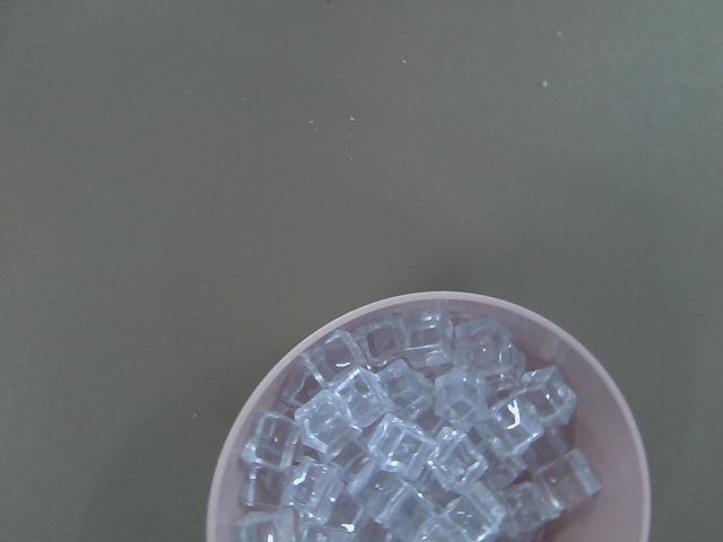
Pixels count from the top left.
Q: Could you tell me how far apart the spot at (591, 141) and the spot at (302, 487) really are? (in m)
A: Roughly 0.274 metres.
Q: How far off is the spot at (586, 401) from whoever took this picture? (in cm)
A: Roughly 26.1 centimetres.
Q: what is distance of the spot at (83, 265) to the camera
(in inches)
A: Roughly 12.1 inches.
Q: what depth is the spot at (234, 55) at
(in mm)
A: Roughly 317 millimetres.
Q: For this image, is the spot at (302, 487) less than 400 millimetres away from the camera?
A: Yes.
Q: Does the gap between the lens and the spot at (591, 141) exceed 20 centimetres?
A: Yes.
